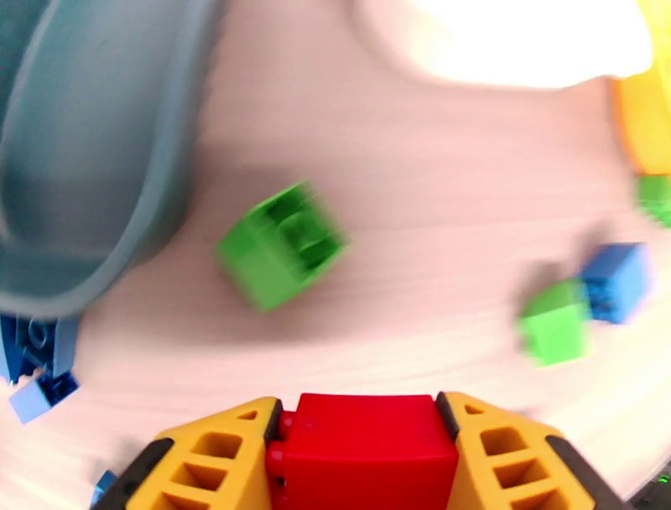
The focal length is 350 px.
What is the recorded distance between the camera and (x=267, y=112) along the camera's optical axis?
14.2 cm

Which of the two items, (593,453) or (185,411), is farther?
(593,453)

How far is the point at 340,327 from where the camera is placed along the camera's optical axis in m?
0.147

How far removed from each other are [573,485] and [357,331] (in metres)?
0.114

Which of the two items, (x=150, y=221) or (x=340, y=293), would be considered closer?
(x=150, y=221)

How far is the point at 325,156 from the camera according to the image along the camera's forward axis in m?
0.146

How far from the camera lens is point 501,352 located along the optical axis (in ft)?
0.531

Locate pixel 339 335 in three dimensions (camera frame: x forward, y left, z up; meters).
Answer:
(0.147, 0.002, -0.037)

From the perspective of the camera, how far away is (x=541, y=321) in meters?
0.146

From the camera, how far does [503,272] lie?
162 mm

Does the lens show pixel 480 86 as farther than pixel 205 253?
Yes

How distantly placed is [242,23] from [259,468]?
0.175 m

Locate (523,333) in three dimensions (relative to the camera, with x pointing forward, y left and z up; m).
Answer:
(0.164, -0.094, -0.044)

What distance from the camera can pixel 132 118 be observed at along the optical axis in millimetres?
128

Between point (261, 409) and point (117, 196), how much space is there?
0.363 ft

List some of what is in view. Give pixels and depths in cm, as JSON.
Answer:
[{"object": "red brick", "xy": [362, 423], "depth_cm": 7.2}]

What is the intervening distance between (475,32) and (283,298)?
0.172m

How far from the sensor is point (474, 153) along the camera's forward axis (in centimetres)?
15.9
